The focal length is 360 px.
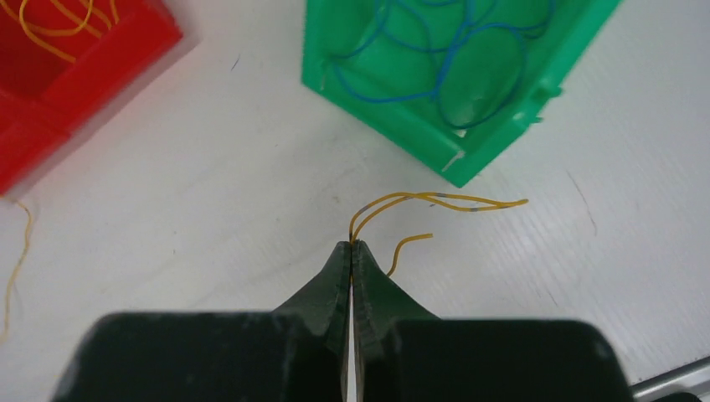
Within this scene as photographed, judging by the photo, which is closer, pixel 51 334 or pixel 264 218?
pixel 264 218

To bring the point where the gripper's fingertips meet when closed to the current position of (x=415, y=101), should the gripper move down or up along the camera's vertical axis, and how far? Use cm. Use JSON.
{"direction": "up", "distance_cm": 8.4}

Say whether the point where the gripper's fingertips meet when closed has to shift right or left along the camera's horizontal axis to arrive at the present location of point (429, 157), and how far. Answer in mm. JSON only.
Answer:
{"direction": "right", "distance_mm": 48}

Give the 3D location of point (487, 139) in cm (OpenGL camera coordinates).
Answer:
(7.0, 3.1, -18.3)

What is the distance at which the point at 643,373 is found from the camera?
0.828 feet

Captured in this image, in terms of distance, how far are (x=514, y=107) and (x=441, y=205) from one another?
0.324 feet

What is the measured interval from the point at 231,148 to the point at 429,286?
7.29 inches

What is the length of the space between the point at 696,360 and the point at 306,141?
1.041ft

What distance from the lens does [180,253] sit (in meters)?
0.303

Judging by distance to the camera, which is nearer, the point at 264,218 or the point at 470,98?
the point at 470,98

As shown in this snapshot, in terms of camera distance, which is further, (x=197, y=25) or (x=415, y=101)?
(x=197, y=25)

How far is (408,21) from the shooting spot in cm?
23.7

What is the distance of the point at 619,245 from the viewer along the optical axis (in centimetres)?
24.2

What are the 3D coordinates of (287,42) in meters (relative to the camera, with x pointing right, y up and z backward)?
(-0.046, 0.115, -0.260)

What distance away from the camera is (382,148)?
25.9cm

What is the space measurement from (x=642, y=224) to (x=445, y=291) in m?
0.139

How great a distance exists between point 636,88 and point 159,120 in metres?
0.341

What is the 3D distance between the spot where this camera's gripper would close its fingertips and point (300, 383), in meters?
0.113

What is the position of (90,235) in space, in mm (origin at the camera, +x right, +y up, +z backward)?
(-231, -31, -318)

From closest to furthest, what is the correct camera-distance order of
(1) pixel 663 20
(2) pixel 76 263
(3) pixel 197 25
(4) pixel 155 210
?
1. (1) pixel 663 20
2. (3) pixel 197 25
3. (4) pixel 155 210
4. (2) pixel 76 263

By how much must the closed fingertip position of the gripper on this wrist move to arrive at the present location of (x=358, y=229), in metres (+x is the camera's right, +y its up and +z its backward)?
(0.007, -0.004, -0.122)

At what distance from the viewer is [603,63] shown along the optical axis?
0.743 feet

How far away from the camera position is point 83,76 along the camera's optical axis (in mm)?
248

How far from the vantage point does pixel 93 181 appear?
0.308 meters

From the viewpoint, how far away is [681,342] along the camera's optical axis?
9.66 inches

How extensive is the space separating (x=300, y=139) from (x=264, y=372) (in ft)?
0.817

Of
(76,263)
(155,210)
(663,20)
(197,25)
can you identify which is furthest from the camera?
(76,263)
